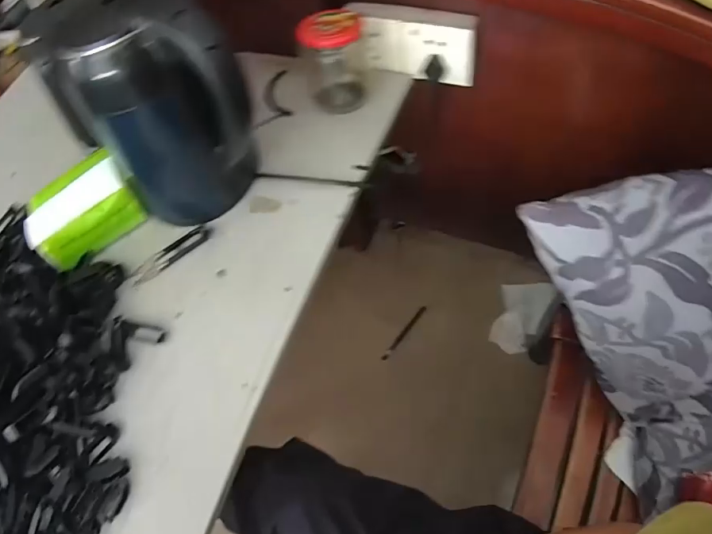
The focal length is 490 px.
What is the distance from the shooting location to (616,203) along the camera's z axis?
41.2 cm

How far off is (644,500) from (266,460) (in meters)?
0.488

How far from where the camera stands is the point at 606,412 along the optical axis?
1.933ft

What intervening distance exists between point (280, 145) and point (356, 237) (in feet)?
1.865

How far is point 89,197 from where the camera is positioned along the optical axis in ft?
1.509

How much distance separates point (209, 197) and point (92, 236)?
142mm

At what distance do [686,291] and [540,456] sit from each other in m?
0.311

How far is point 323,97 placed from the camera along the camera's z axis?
578 millimetres

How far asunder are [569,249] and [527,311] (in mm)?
598

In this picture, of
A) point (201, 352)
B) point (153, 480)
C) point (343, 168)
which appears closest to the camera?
point (153, 480)

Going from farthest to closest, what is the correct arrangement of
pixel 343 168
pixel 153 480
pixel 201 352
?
1. pixel 343 168
2. pixel 201 352
3. pixel 153 480

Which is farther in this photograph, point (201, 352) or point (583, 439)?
point (583, 439)

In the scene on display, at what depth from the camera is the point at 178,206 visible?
509 millimetres

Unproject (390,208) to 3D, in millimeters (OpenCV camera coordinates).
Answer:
(80, -136, 1138)

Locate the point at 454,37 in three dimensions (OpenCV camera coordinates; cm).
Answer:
(11.6, -28.3, 54.4)

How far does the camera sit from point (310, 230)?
19.55 inches

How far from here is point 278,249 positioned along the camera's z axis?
491 millimetres

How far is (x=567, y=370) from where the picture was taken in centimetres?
62.6

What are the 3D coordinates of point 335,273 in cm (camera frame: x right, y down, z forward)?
(-4.7, 1.4, 109.3)

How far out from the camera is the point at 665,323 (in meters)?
0.415

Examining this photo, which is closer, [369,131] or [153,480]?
[153,480]

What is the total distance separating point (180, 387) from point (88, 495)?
5.53 inches
